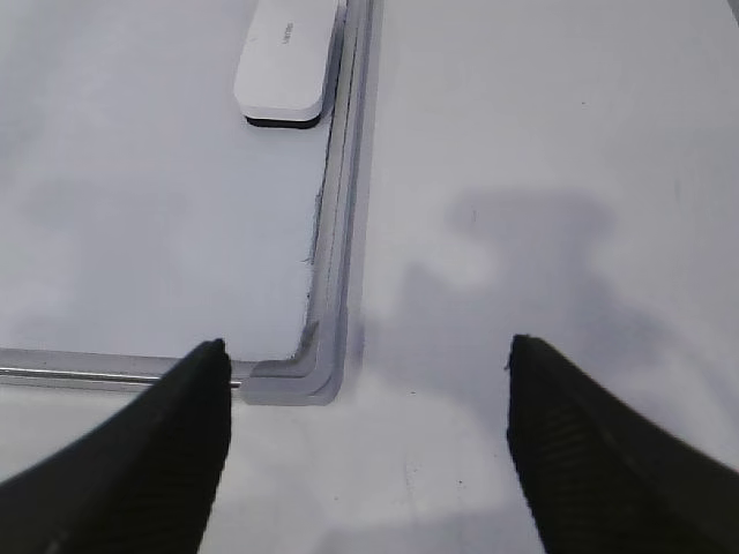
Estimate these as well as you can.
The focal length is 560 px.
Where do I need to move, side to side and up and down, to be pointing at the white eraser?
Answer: Left 5.1 cm and up 3.5 cm
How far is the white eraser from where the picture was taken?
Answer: 40.4 cm
